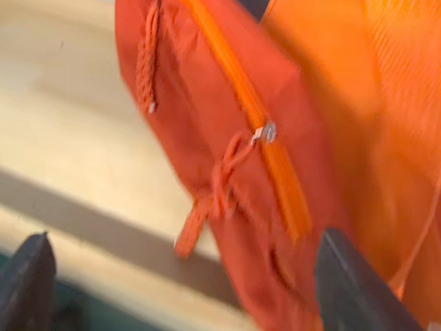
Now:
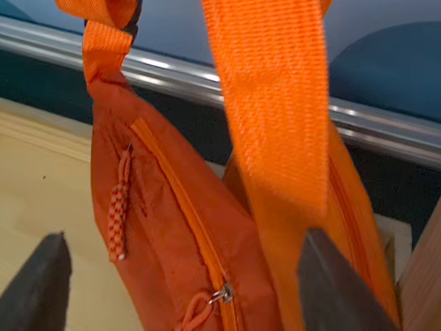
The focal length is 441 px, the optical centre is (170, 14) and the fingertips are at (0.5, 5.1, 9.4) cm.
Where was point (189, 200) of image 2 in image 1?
[227, 46]
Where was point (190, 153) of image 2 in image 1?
out of view
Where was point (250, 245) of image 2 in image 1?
[295, 86]
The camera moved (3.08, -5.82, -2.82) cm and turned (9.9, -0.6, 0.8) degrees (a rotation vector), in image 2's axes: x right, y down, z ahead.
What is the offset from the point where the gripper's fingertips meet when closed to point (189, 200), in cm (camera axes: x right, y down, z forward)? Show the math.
Match in image 1: (227, 46)
Lens distortion: small, but non-square pixels can throw off triangulation
Estimated depth ≈ 33.8 cm
Right of the camera ≈ 1.5 cm
Down from the camera ≈ 13.3 cm
Offset = (right, down, depth) - fingertips = (1.5, 13.3, 33.8) - (0.5, 5.1, 9.4) = (1.0, 8.2, 24.4) cm
Would the fingertips close on that exact spot? no
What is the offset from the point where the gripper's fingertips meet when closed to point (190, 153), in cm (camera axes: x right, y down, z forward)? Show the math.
Match in image 1: out of view, so can't triangulate
Estimated depth ≈ 35.4 cm
Right of the camera ≈ 1.6 cm
Down from the camera ≈ 10.4 cm
Offset = (right, down, depth) - fingertips = (1.6, 10.4, 35.4) - (0.5, 5.1, 9.4) = (1.1, 5.3, 26.0) cm
Would the fingertips close on that exact spot? no
